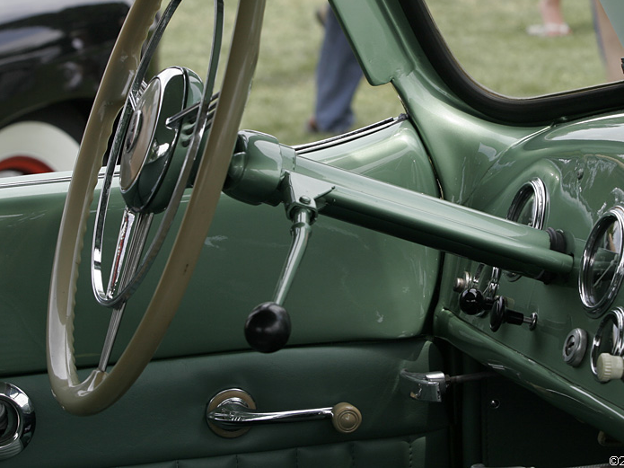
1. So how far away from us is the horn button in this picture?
1126 millimetres
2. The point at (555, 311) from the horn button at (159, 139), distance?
341 millimetres
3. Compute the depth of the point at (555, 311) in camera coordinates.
1209 millimetres
